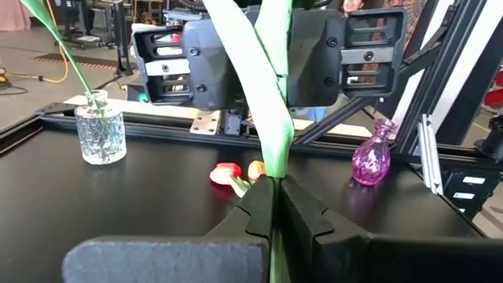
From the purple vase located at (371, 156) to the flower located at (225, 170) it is 24.3 centimetres.
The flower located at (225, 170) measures 3.3 centimetres across.
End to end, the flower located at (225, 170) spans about 4.7 centimetres.
